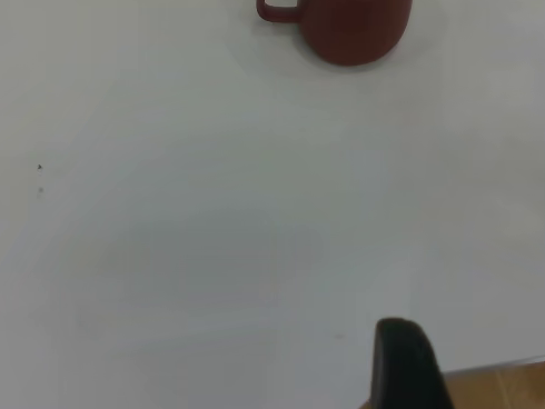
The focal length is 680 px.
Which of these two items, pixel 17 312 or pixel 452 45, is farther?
pixel 452 45

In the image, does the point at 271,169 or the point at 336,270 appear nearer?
the point at 336,270

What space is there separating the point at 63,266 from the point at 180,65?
19.4 cm

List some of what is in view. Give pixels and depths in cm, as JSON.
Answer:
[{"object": "cup", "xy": [355, 5], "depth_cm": 50.0}]

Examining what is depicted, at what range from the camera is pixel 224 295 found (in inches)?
18.97

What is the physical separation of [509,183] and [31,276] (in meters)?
0.36

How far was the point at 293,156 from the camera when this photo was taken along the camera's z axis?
0.53m

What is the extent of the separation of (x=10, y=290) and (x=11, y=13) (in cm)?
25.5

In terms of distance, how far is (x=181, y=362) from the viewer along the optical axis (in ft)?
1.51

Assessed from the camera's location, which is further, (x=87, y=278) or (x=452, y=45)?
(x=452, y=45)

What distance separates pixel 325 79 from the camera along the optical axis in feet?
1.85

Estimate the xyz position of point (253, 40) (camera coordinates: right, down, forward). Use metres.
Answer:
(-0.017, -0.140, 0.582)

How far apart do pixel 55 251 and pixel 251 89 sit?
0.663ft

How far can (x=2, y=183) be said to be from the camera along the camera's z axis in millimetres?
520

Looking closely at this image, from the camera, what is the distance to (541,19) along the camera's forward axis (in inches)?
23.37

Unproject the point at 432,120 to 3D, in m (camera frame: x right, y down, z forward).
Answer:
(0.127, -0.067, 0.548)

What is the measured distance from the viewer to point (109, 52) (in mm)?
575

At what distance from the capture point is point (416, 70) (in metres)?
0.57
